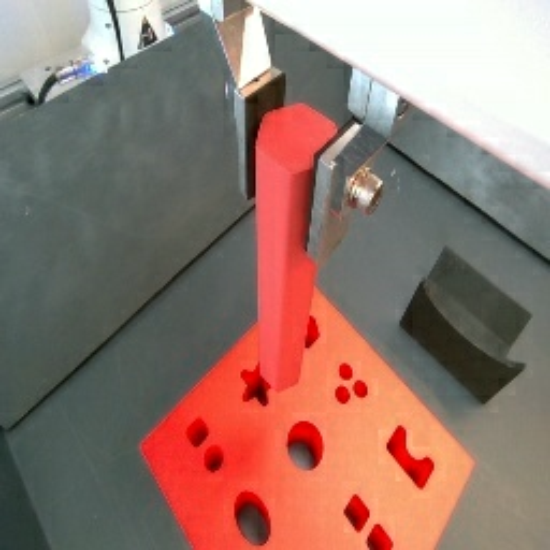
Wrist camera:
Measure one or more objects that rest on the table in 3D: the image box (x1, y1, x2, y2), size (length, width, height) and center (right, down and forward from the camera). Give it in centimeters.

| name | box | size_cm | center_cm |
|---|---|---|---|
| black curved block | [402, 249, 531, 402] | [11.7, 10.7, 6.4] | [24.1, 3.8, 42.2] |

